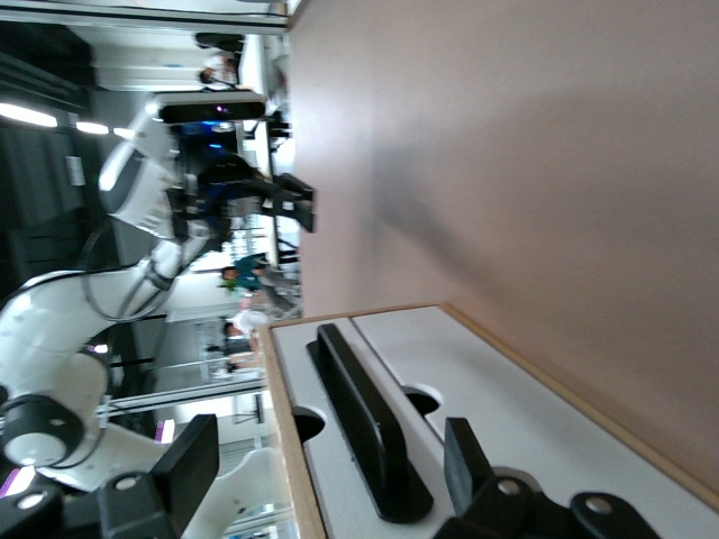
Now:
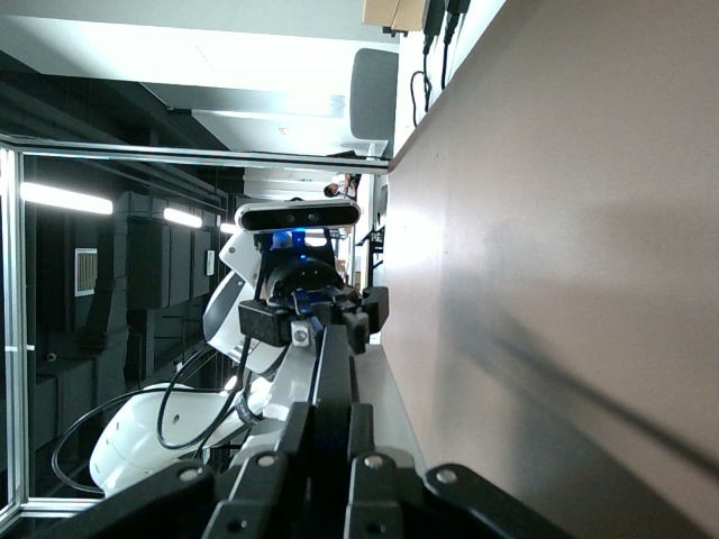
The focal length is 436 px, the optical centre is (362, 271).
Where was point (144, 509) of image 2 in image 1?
on the gripper
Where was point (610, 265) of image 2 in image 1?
[569, 31]
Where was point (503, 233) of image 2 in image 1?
[448, 44]
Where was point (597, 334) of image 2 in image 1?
[555, 98]
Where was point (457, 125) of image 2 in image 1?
out of view
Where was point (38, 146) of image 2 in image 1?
out of view
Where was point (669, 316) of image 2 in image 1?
[626, 52]
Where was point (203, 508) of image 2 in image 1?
on the gripper
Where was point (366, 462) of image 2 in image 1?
on the gripper
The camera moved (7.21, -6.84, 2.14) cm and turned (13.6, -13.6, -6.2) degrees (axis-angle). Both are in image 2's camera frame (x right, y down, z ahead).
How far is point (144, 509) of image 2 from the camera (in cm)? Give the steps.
In image 1: it moves with the camera, so can't triangulate
Depth ≈ 9.8 cm
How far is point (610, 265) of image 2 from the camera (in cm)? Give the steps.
In image 1: (569, 31)
Lens distortion: small
Without the rotation = (569, 31) rotated by (-13.6, 13.6, 6.2) degrees = (708, 156)
Shift in y = 156 - 265 = -109 px
Pixels from centre = 156 - 271 = -115 px
Depth = (focal length * move down - pixels from centre * move ahead) / shift = (436 * (-6.84) - (-115) * 2.14) / (-109) = (-2982.24 - (-246.1)) / (-109) = -2736.14 / (-109) = 25.1 cm
